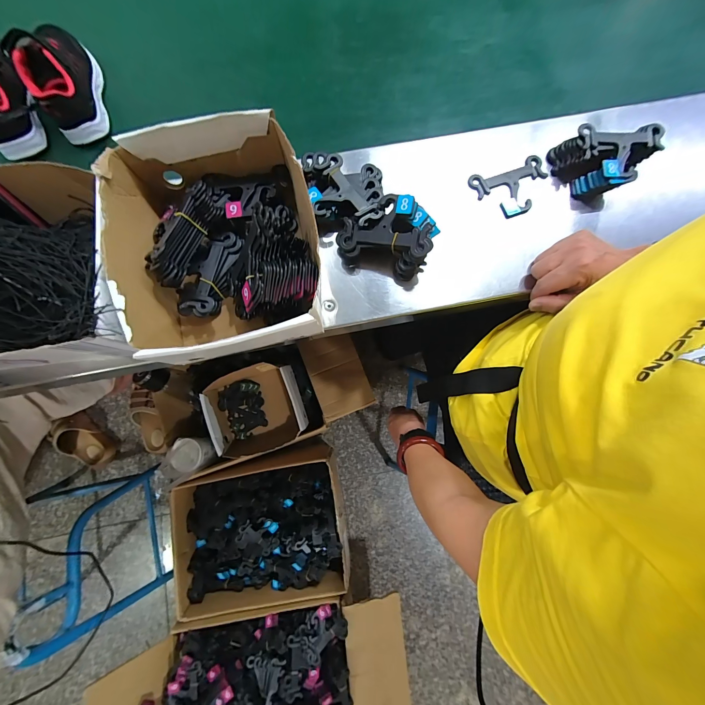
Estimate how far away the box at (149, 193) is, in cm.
33.4
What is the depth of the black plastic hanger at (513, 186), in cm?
39.5
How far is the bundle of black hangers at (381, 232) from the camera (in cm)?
36.2
